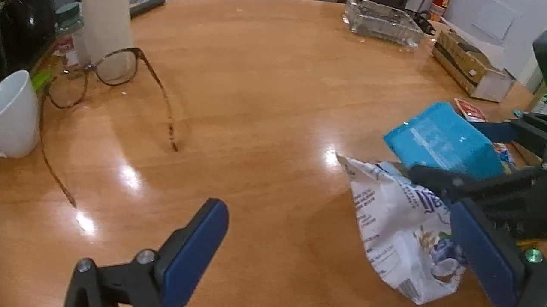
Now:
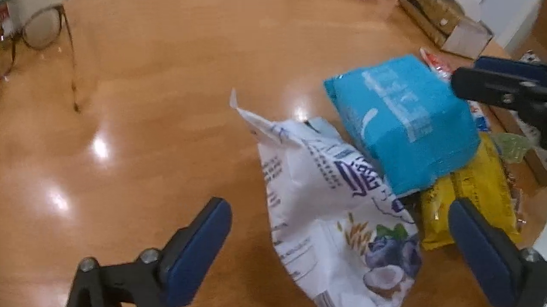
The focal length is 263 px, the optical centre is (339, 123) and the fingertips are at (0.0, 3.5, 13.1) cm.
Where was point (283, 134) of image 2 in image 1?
[380, 173]
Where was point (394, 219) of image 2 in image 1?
[450, 227]
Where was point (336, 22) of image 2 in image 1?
[383, 74]
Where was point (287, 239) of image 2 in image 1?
[376, 247]
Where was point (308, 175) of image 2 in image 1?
[398, 200]
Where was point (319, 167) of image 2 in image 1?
[405, 194]
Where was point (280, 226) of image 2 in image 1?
[373, 237]
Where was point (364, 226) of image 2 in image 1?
[430, 234]
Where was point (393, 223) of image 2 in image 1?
[450, 230]
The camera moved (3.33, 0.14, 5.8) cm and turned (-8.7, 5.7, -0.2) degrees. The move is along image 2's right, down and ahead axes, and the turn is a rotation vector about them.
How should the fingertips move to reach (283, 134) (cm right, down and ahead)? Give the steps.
Same point in image 1: (380, 173)
Lens distortion: small
Corrected for the turn = (380, 173) rotated by (8.7, -5.7, 0.2) degrees = (353, 132)
Shift in x = 353 − 283 = 70 px
Pixels from centre = 353 − 339 = 14 px
Depth = (focal length × move right − pixels from centre × move ahead) / shift = (263 × 3.33 − 14 × 5.8) / 70 = (875.79 − 81.2) / 70 = 794.59 / 70 = 11.4 cm
Right of the camera = (x − centre x) × depth / focal length = (283 − 339) × 11.4 / 263 = -2.4 cm
Down from the camera = (y − centre y) × depth / focal length = (134 − 123) × 11.4 / 263 = 0.5 cm
Offset = (right, down, depth) − fingertips = (-2.4, 0.5, 11.4) − (0.0, 3.5, 13.1) = (-2.4, -3.0, -1.7) cm
If I closed now, would that point be between the fingertips? no
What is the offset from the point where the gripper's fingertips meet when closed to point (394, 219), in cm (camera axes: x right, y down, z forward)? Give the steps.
Same point in image 1: (450, 227)
Lens distortion: too large to triangulate
Depth ≈ 11.4 cm
Right of the camera ≈ 2.5 cm
Down from the camera ≈ 4.4 cm
Offset = (right, down, depth) − fingertips = (2.5, 4.4, 11.4) − (0.0, 3.5, 13.1) = (2.5, 0.9, -1.7) cm
If I closed now, would that point be between the fingertips? maybe
